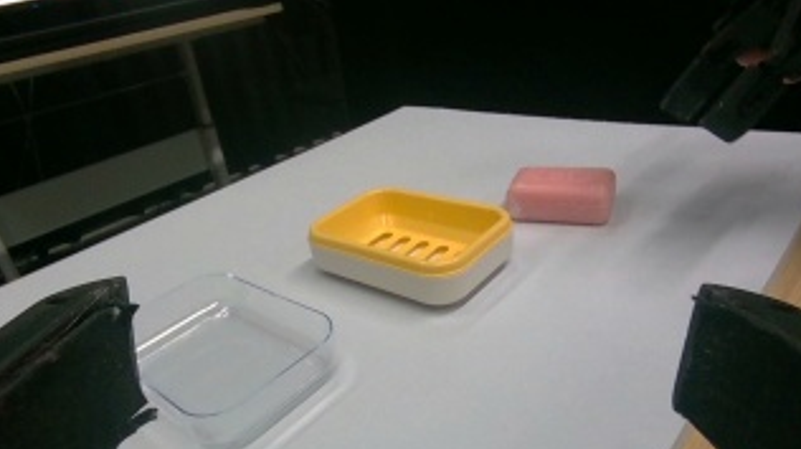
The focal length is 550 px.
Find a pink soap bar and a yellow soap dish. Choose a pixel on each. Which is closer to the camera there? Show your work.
Pink soap bar: at (553, 194), depth ≈ 41.5 cm
Yellow soap dish: at (409, 262), depth ≈ 34.3 cm
Comparison: 34.3 < 41.5
Closer to the camera: yellow soap dish
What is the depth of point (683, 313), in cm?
31.4
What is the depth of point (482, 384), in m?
0.291
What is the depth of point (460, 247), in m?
0.398
